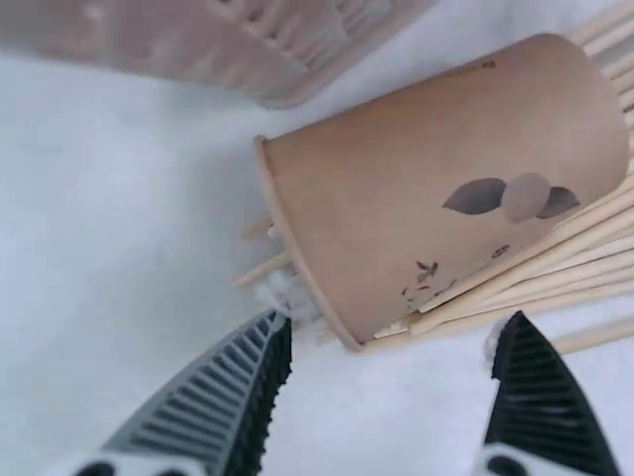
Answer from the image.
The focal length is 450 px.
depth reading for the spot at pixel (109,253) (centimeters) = 21.8
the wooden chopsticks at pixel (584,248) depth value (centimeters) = 18.5
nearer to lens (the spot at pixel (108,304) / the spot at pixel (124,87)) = spot at pixel (124,87)
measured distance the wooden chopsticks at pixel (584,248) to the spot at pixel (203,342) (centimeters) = 17.7
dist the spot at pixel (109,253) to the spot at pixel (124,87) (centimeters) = 7.8
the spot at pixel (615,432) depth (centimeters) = 22.0
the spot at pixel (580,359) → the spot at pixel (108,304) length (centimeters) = 22.8
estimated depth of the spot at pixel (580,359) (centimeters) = 21.0
